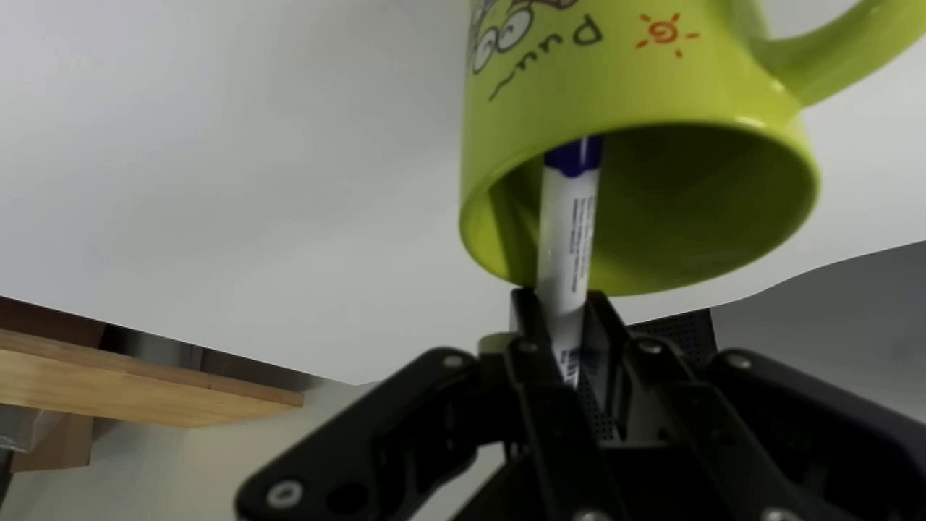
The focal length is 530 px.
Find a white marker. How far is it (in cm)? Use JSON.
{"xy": [568, 231], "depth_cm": 14.3}
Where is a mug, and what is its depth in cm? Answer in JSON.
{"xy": [621, 87], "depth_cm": 10.5}
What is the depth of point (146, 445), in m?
1.500
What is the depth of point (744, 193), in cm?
15.1
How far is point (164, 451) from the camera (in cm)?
144.7
